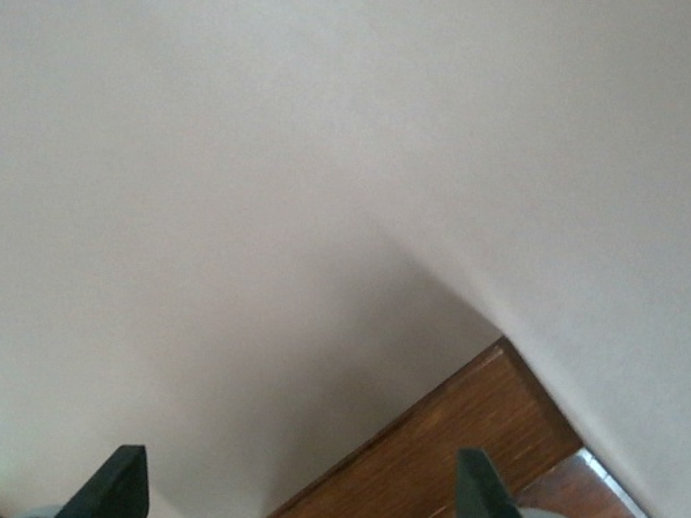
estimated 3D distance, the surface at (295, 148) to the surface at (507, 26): 222 mm
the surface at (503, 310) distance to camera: 525 mm
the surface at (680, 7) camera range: 471 mm
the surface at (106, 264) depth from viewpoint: 540 mm
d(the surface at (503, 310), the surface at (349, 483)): 229 mm
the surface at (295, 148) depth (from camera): 510 mm
